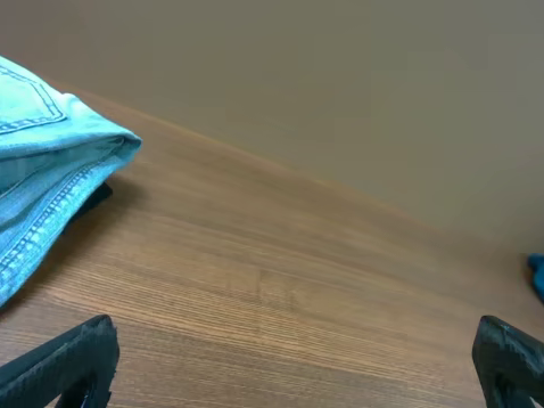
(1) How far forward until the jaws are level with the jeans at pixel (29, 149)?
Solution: 18 cm
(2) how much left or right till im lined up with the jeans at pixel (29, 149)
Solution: 19 cm to the left
